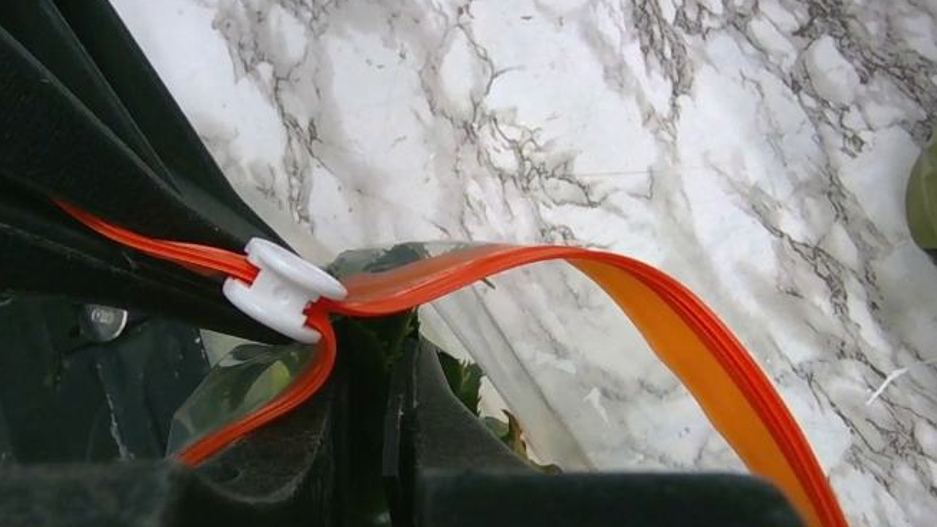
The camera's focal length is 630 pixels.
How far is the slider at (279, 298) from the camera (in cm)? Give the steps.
Physical size ≈ 1.2 cm
Endpoints: (265, 323), (303, 259)
Apparent size = √((303 − 265)² + (323 − 259)²) = 74 px
Distance = focal length × physical size / apparent size = 630 × 1.2 / 74 = 10.2 cm
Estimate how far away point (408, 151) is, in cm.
35.5
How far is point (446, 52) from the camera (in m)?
0.364
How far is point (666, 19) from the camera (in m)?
0.347
